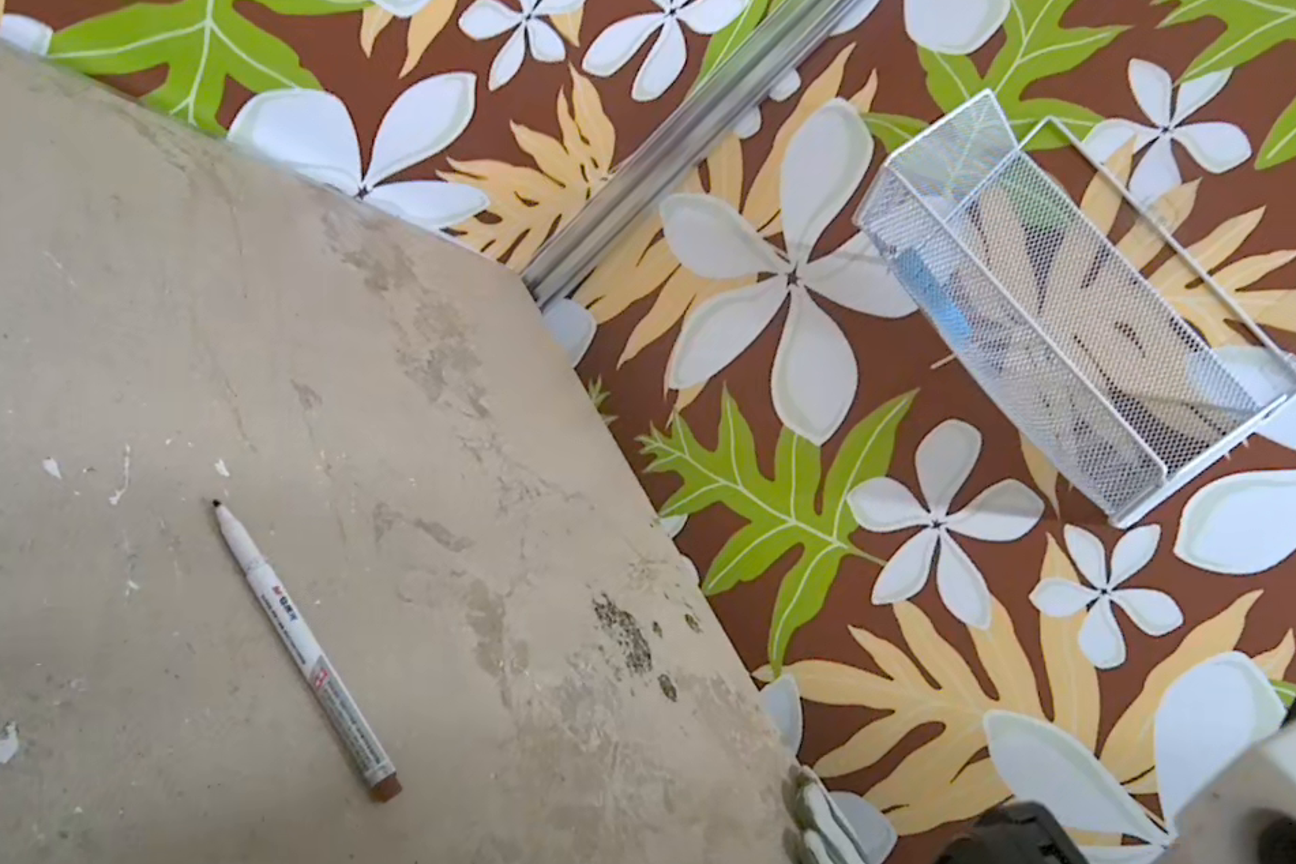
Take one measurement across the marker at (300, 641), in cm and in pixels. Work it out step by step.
Real size ≈ 13.0 cm
Opposite edges: (219, 501), (392, 798)
Apparent size = sqrt((392 - 219)^2 + (798 - 501)^2) = 344 px
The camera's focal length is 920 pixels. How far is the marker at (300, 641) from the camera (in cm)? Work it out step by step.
Distance from the camera = focal length * real size / apparent size = 920 * 13.0 / 344 = 34.8 cm
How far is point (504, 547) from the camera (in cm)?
53.5
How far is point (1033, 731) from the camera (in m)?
0.694
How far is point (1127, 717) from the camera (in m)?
0.664
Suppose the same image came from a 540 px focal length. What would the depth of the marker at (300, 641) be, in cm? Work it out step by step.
Distance from the camera = focal length * real size / apparent size = 540 * 13.0 / 344 = 20.4 cm
